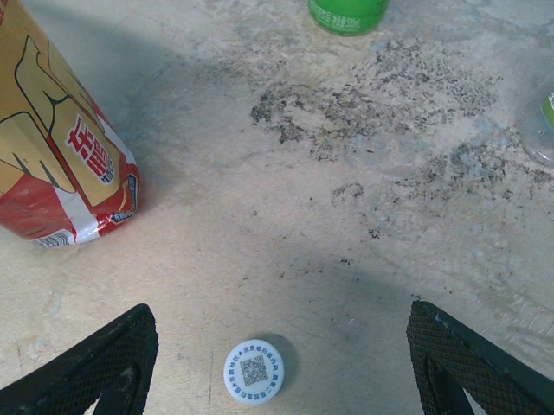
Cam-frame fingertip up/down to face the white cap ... down
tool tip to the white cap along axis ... 3.9 centimeters
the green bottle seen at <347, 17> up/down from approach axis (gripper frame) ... 8.1 centimeters up
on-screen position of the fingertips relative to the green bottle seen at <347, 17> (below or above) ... below
